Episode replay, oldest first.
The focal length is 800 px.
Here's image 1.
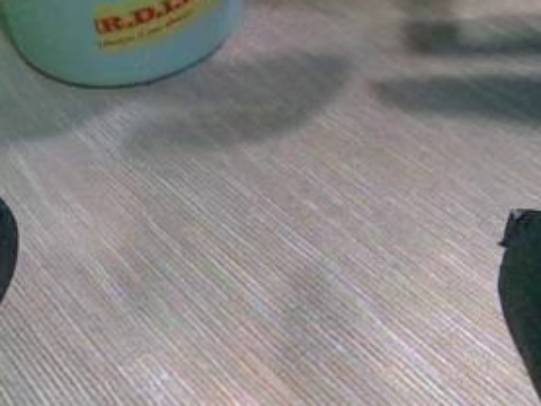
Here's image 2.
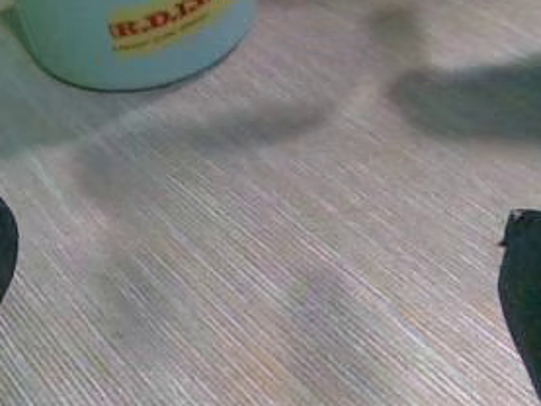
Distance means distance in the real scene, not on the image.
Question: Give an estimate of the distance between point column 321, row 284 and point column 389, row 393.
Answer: 3.0cm

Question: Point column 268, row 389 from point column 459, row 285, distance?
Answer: 5.0cm

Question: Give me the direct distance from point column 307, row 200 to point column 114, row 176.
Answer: 5.4cm

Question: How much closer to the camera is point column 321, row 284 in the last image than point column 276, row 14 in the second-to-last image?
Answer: 6.4cm

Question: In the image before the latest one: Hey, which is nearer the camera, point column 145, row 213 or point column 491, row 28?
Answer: point column 145, row 213

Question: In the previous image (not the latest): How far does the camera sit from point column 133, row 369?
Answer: 17.8cm

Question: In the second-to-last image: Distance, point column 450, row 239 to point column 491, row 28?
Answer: 8.1cm

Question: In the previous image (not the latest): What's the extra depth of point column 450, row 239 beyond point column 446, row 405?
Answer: 2.6cm

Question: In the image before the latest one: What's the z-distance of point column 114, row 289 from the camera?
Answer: 19.1cm

